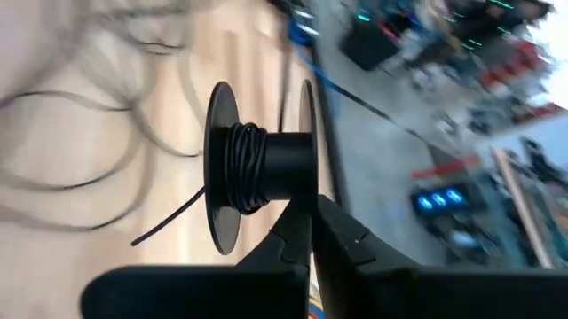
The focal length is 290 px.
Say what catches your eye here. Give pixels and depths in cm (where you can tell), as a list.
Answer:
- black spool (262,164): 11.4 cm
- free strand (169,221)

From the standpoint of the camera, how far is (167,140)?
32.4 centimetres

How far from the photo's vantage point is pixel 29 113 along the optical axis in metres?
0.244

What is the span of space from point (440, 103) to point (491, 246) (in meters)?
2.086

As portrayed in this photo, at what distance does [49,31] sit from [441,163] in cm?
410.2

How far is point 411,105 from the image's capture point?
3633mm

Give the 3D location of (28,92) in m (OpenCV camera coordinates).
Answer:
(-0.223, -0.057, 0.249)

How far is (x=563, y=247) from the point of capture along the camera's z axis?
2242 mm

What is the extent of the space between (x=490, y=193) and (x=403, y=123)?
1087 millimetres

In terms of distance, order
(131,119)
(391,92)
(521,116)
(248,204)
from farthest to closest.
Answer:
(521,116) → (391,92) → (131,119) → (248,204)

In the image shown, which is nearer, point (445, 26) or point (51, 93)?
point (51, 93)

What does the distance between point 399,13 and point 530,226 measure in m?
2.274

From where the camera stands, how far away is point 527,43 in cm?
339.5

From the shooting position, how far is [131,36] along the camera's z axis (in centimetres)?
33.7

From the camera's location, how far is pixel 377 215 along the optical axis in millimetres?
2186

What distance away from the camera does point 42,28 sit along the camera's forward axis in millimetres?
274

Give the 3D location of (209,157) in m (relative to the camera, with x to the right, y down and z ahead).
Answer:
(-0.028, 0.000, 0.108)

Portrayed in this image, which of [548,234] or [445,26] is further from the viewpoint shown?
[445,26]
